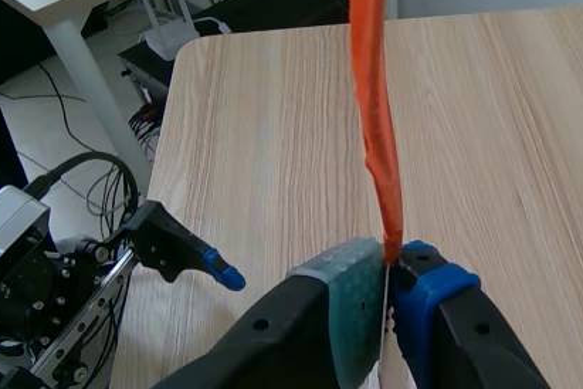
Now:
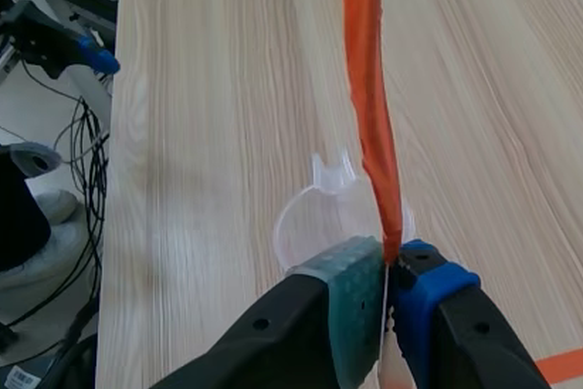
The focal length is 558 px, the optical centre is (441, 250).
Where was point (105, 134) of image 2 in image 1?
[139, 190]
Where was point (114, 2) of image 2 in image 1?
[168, 68]
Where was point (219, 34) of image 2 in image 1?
[271, 134]
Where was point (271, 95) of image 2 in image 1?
[322, 217]
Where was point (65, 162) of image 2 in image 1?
[95, 214]
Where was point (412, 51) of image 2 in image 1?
[484, 180]
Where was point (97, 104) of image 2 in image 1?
[134, 168]
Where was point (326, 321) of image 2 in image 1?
on the gripper
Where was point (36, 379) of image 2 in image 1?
out of view
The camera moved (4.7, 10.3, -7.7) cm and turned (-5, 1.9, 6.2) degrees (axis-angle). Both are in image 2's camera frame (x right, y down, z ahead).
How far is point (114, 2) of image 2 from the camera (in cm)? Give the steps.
In image 1: (168, 68)
Lens distortion: too large to triangulate
Estimated depth ≈ 105.4 cm
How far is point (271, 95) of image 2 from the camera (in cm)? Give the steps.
In image 1: (322, 217)
Lens distortion: small
With the camera's turn undone = (322, 217) rotated by (5, -1.9, -6.2) degrees = (296, 182)
Shift in y = 182 - 95 = 87 px
Pixels from centre = 182 - 250 = -68 px
Depth = (focal length * move down - pixels from centre * move ahead) / shift = (558 * 10.3 - (-68) * (-7.7)) / 87 = (5747.4 - 523.6) / 87 = 5223.8 / 87 = 60.0 cm
